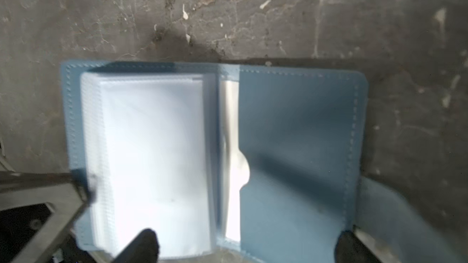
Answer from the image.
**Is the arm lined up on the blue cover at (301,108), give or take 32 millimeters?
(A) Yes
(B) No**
(B)

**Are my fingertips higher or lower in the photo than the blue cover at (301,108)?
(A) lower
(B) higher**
(A)

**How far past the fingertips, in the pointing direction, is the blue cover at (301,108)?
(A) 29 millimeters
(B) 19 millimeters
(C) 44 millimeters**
(A)

